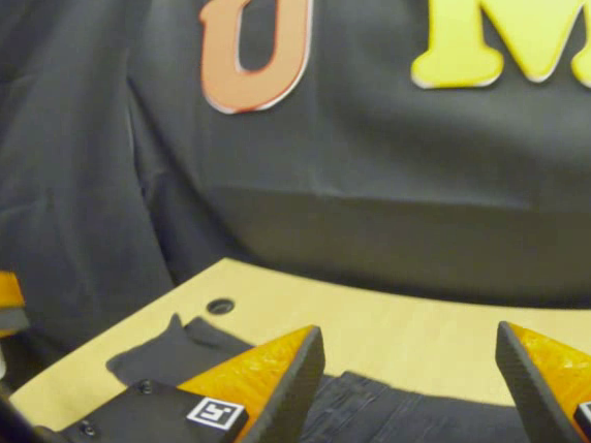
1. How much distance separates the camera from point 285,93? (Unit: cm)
Around 48.6 cm.
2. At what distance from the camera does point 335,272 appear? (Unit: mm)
Around 604 mm.
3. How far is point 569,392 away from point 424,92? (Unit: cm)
Around 40.9 cm.
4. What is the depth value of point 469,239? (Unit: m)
Around 0.421 m.
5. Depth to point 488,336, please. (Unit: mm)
Around 379 mm.
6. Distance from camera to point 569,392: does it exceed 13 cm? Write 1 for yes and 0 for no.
0
